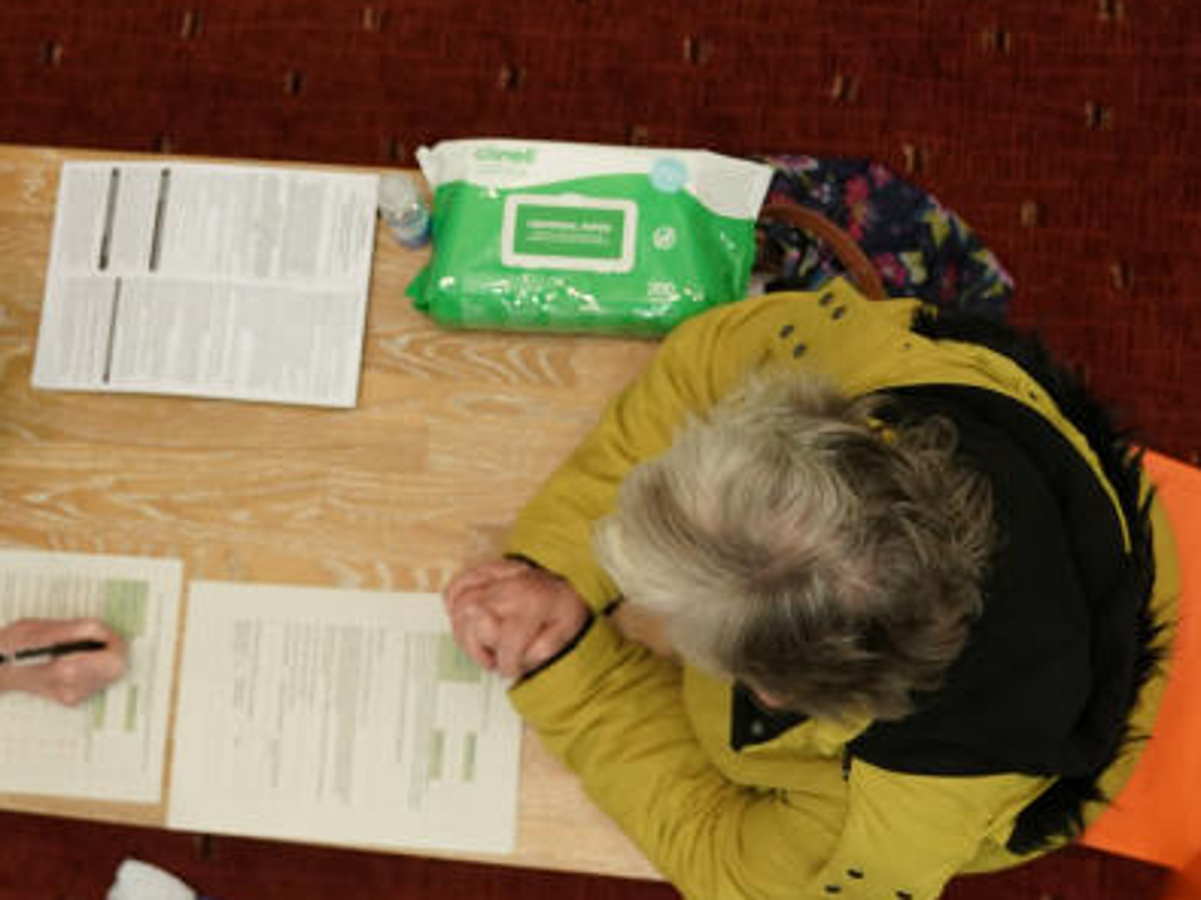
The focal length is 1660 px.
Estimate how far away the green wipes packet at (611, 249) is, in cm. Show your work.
Edges: (428, 231), (756, 252)
Physical size ≈ 32.8 cm
Size in the image = √((756 - 428)² + (252 - 231)²) = 329 px
Depth = focal length · physical size / size in the image = 1660 · 32.8 / 329 = 165.5 cm
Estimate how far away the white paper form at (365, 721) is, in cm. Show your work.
Edges: (173, 726), (520, 726)
Physical size ≈ 33.5 cm
Size in the image = 520 - 173 = 347 px
Depth = focal length · physical size / size in the image = 1660 · 33.5 / 347 = 160.3 cm
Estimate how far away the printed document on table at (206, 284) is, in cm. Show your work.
Edges: (44, 284), (370, 284)
Physical size ≈ 33.3 cm
Size in the image = 370 - 44 = 326 px
Depth = focal length · physical size / size in the image = 1660 · 33.3 / 326 = 169.6 cm
